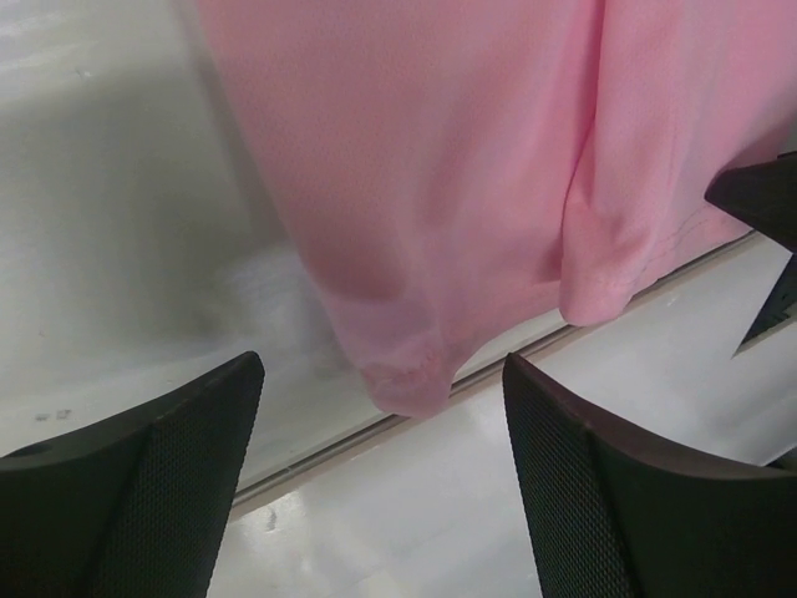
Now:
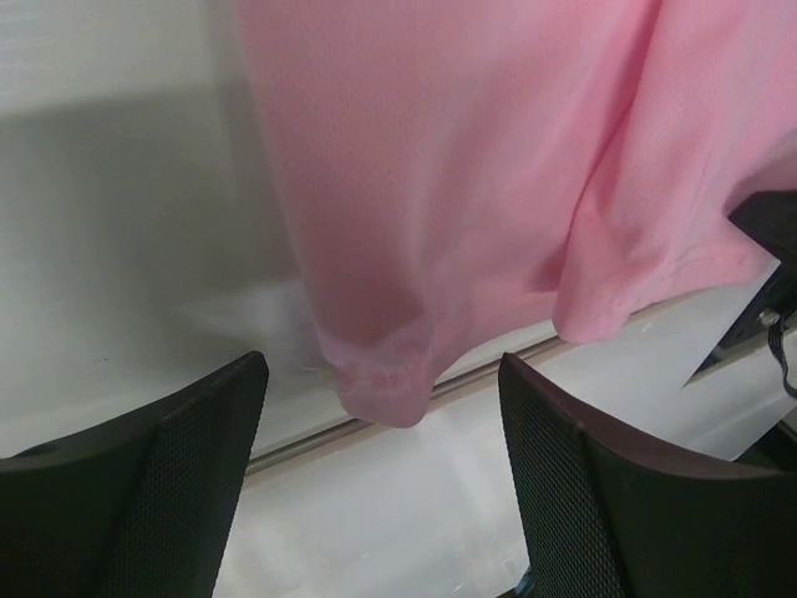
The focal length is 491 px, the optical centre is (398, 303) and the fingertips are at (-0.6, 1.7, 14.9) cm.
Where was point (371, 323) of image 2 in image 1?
[383, 325]
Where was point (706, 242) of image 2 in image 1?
[701, 210]
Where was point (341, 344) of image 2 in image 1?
[359, 346]
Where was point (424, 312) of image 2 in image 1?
[430, 310]
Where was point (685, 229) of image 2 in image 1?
[665, 209]
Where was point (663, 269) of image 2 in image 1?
[650, 249]
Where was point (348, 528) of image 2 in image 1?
[409, 517]
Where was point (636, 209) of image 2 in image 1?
[616, 197]
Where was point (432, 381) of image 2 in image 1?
[452, 373]
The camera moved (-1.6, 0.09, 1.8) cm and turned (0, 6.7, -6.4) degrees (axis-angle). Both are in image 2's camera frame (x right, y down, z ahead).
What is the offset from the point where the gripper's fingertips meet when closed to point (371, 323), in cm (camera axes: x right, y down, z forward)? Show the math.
Same point in image 1: (383, 325)
Lens distortion: small
Without the rotation = (383, 325) rotated by (0, -6.7, 6.4) degrees = (323, 320)
Parallax in x = 323 - 371 = -48 px
Pixels from centre = 323 - 398 = -75 px
Depth = (focal length * move right - pixels from centre * move ahead) / parallax = (491 * (-1.6) - (-75) * 1.8) / (-48) = (-785.6 - (-135)) / (-48) = -650.6 / (-48) = 13.6 cm
Right of the camera = (x - centre x) * depth / focal length = (371 - 398) * 13.6 / 491 = -0.7 cm
Down from the camera = (y - centre y) * depth / focal length = (323 - 303) * 13.6 / 491 = 0.6 cm
Offset = (right, down, depth) - fingertips = (-0.7, 0.6, 13.6) - (-0.6, 1.7, 14.9) = (-0.1, -1.1, -1.3) cm
Between the fingers? maybe
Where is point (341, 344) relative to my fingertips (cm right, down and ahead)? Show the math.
Same point in image 1: (359, 346)
Lens distortion: small
Without the rotation = (359, 346) rotated by (0, -6.7, 6.4) degrees = (296, 339)
Parallax in x = 296 - 341 = -45 px
Pixels from centre = 296 - 398 = -102 px
Depth = (focal length * move right - pixels from centre * move ahead) / parallax = (491 * (-1.6) - (-102) * 1.8) / (-45) = (-785.6 - (-183.6)) / (-45) = -602 / (-45) = 13.4 cm
Right of the camera = (x - centre x) * depth / focal length = (341 - 398) * 13.4 / 491 = -1.6 cm
Down from the camera = (y - centre y) * depth / focal length = (344 - 303) * 13.4 / 491 = 1.1 cm
Offset = (right, down, depth) - fingertips = (-1.6, 1.1, 13.4) - (-0.6, 1.7, 14.9) = (-1.0, -0.6, -1.5) cm
Between the fingers? maybe
